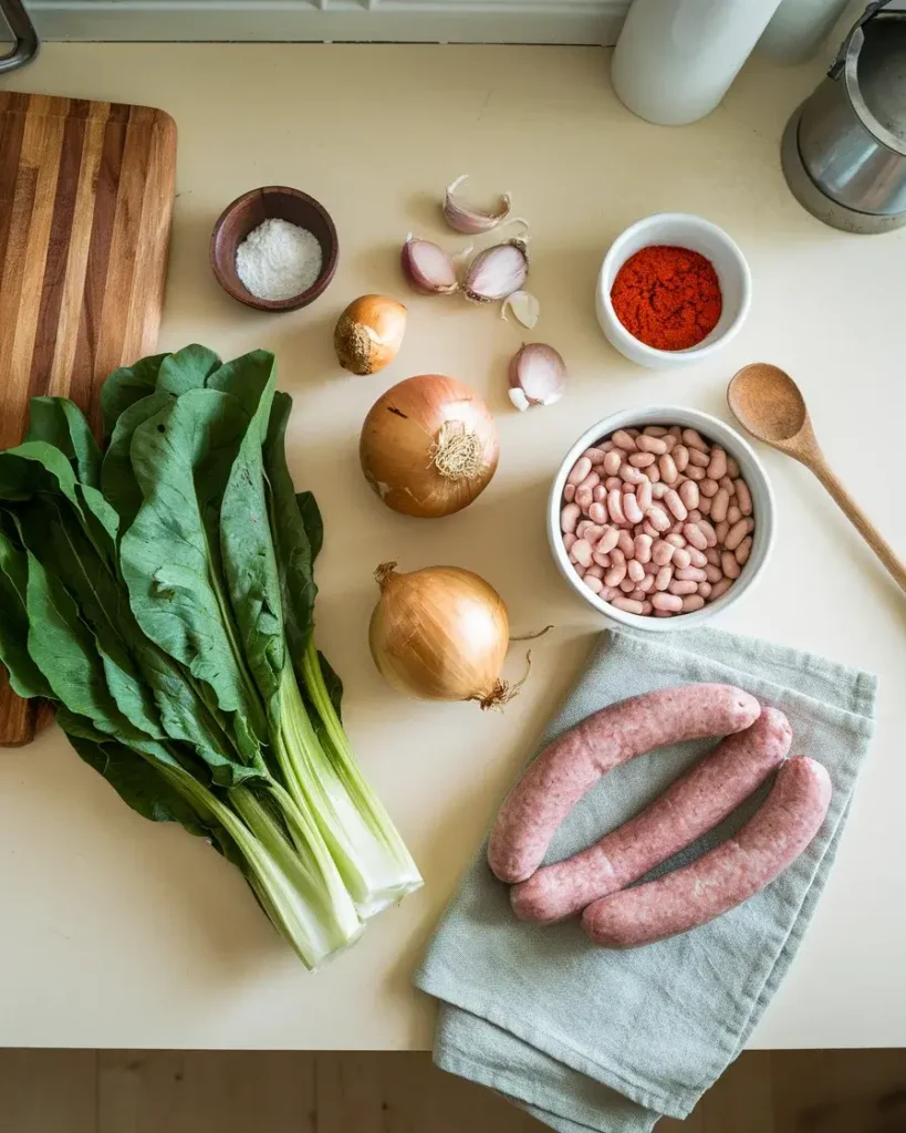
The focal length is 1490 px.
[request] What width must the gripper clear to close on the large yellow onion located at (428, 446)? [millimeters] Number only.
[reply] 78
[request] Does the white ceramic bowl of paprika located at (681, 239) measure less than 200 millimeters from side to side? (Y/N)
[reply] Y
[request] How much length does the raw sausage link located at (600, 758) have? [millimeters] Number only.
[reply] 161
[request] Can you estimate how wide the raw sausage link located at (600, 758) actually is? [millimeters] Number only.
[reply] 31
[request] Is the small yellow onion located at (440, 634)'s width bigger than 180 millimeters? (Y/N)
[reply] N
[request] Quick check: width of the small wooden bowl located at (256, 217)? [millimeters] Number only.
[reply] 72
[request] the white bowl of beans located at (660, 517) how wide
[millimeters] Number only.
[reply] 126
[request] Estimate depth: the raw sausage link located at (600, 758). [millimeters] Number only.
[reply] 824
